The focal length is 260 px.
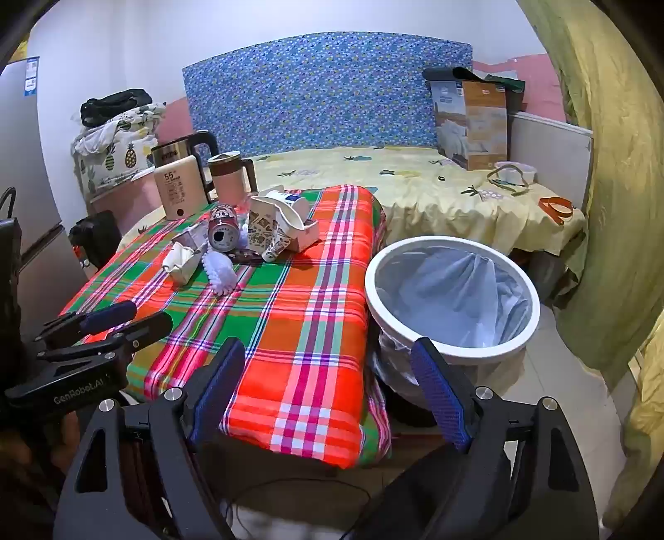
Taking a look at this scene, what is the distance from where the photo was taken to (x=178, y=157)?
0.547 meters

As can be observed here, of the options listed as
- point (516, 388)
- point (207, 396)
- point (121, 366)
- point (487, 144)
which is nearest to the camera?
point (207, 396)

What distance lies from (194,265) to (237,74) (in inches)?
62.20

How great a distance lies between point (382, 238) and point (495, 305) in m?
0.333

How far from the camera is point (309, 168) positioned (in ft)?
3.915

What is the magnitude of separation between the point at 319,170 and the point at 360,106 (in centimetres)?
63.5

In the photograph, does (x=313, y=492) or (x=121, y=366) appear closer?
(x=121, y=366)

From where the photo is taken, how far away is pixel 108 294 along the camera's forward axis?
34.8cm

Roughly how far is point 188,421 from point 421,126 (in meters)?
1.782

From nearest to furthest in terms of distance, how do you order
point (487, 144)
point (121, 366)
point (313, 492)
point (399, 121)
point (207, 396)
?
1. point (207, 396)
2. point (121, 366)
3. point (313, 492)
4. point (487, 144)
5. point (399, 121)

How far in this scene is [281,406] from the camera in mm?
196

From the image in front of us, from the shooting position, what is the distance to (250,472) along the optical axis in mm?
513

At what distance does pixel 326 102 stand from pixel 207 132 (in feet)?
3.576

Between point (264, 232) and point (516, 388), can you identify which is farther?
point (516, 388)

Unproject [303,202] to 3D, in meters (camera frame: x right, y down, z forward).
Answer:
(-0.030, -0.113, 0.379)

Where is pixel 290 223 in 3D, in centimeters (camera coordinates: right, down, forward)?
(-4.3, -6.8, 32.8)

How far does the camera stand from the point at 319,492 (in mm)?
468

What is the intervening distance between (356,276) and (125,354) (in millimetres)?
276

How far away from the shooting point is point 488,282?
0.354 m

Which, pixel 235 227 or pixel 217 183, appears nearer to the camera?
pixel 235 227

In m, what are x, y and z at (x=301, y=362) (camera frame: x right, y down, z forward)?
(-0.021, 0.082, 0.234)

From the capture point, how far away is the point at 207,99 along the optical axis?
130.7 centimetres

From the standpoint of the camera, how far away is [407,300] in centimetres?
41.3
